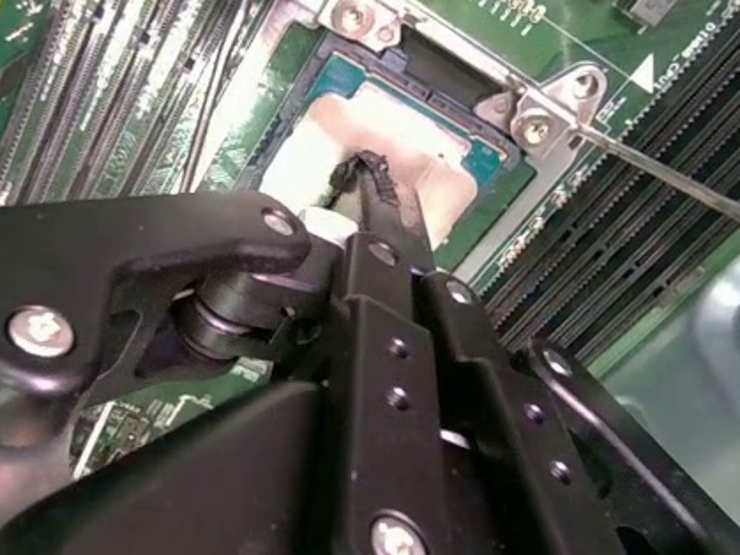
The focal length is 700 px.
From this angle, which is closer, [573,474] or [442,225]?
[573,474]

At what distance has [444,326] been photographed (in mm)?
120

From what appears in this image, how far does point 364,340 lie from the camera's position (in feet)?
0.307

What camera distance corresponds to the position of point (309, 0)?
0.464 ft

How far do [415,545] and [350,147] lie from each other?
0.337 ft

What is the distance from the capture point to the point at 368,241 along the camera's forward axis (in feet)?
0.419

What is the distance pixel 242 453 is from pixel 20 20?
97 millimetres

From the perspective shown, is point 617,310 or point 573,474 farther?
point 617,310

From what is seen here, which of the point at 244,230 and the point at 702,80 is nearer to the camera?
the point at 244,230

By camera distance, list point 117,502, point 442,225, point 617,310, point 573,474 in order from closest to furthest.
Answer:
point 117,502, point 573,474, point 442,225, point 617,310

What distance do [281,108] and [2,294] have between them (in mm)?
93

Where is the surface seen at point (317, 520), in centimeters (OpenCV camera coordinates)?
(-0.5, 2.4, 6.8)

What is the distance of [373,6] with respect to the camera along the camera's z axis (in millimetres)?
139

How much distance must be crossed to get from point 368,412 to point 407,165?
0.088m

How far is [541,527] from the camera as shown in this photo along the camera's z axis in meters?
0.080

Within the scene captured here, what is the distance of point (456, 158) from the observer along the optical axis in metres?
0.158

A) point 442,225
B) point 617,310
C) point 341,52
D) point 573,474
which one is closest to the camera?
point 573,474

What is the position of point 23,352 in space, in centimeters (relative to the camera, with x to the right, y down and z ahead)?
(-3.4, 0.7, 6.7)

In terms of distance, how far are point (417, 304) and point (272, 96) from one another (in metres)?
0.059

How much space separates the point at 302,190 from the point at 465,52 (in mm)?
46

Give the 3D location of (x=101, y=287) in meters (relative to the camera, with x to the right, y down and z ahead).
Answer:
(-0.032, 0.001, 0.081)

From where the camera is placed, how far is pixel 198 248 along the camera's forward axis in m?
0.099

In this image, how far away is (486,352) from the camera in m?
0.118
